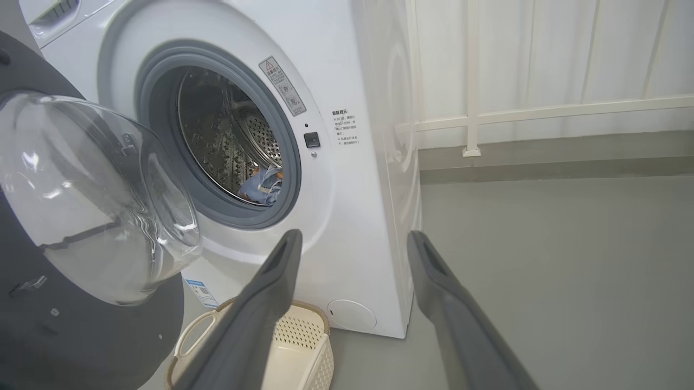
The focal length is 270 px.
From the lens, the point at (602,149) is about 99.6 cm away.
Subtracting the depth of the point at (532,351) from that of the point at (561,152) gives 53.6 cm.
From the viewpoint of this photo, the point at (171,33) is 38.3 cm away.
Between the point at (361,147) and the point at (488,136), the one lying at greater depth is the point at (488,136).
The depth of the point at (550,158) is 102.8 cm.
